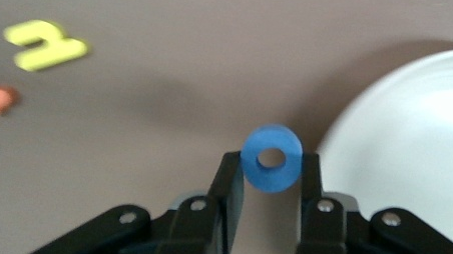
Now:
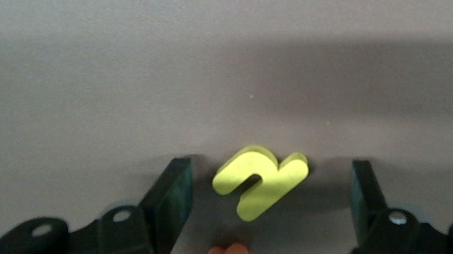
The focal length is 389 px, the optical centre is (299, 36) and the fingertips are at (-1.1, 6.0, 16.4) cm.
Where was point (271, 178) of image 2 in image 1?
[54, 45]
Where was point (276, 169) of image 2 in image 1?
[61, 41]
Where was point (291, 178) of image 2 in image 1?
[69, 50]
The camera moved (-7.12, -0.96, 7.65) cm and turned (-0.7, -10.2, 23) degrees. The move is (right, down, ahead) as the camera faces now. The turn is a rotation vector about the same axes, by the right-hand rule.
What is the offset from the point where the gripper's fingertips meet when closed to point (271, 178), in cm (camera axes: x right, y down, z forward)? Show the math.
Same point in image 1: (54, 45)
Lens distortion: small
Without the rotation = (54, 45) rotated by (0.7, 10.2, -23) degrees = (160, 114)
Shift in x = 160 − 271 = -111 px
Pixels from centre = 160 − 299 = -139 px
Depth = (focal length × move right − pixels from centre × move ahead) ÷ shift = (389 × (-7.12) − (-139) × 7.65) ÷ (-111) = (-2769.68 − (-1063.35)) ÷ (-111) = -1706.33 ÷ (-111) = 15.4 cm
Right of the camera = (x − centre x) × depth ÷ focal length = (271 − 299) × 15.4 ÷ 389 = -1.1 cm
Down from the camera = (y − centre y) × depth ÷ focal length = (178 − 36) × 15.4 ÷ 389 = 5.6 cm
From the fingertips = (right, down, depth) − fingertips = (-1.1, 5.6, 15.4) − (-1.1, 6.0, 16.4) = (0.0, -0.4, -1.0) cm
Between the fingers? yes
